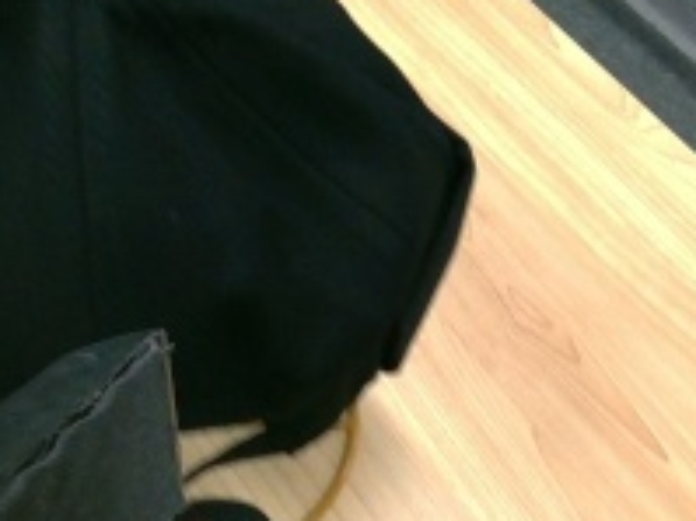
Looking at this photo, is pixel (x=491, y=15) farther from the camera than pixel (x=92, y=204)?
yes

camera to pixel (x=407, y=319) distance pls
23.2cm

Estimate depth: pixel (x=389, y=106).
22.0cm

How far into the scene is pixel (x=365, y=8), counting from the camera?
57.3cm

What distance separates pixel (x=498, y=239) from the camera?
46.3cm

